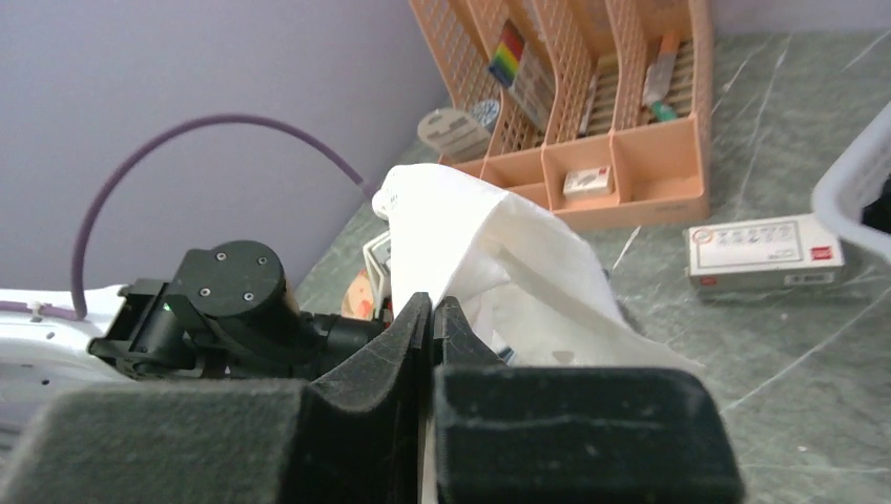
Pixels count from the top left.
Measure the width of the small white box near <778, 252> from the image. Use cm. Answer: ~6.1 cm
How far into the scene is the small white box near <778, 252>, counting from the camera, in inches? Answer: ~15.2 in
